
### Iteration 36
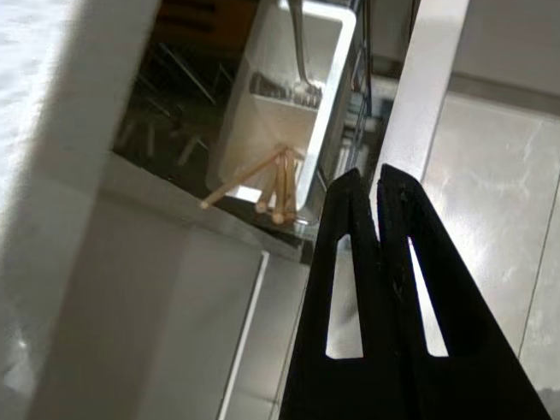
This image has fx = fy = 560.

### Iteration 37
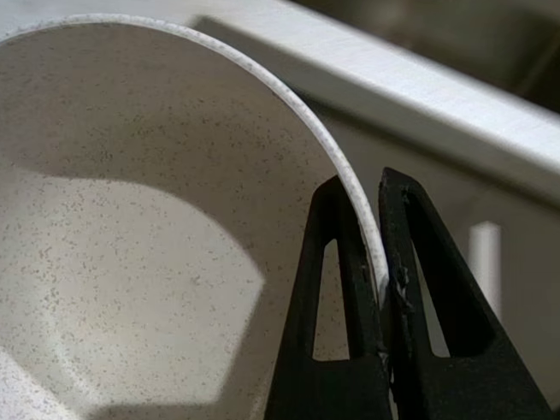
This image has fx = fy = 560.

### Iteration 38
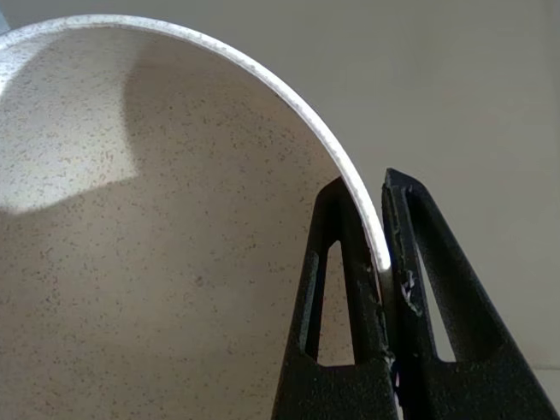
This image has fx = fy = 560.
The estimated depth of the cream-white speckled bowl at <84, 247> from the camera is 18.7 cm.
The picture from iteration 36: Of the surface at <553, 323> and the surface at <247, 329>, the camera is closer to the surface at <247, 329>.
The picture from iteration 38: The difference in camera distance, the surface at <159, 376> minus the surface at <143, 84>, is 3.0 cm.
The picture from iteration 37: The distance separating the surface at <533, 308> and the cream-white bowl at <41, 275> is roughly 70.2 cm.
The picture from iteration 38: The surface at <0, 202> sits 17.7 cm from the camera.
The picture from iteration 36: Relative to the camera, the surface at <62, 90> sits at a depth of 16.5 cm.
